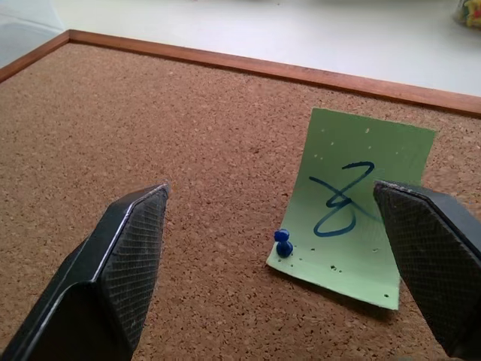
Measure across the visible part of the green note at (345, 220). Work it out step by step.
Physical size ≈ 7.6 cm
Opposite edges: (331, 289), (368, 117)
Apparent size = √((368 - 331)² + (289 - 117)²) = 176 px
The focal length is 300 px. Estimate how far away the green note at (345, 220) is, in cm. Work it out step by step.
Depth = focal length × physical size / apparent size = 300 × 7.6 / 176 = 13.0 cm
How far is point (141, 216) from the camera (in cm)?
7.8
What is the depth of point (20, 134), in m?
0.203
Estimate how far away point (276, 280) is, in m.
0.122
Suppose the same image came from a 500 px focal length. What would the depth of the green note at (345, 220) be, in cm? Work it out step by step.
Depth = focal length × physical size / apparent size = 500 × 7.6 / 176 = 21.6 cm
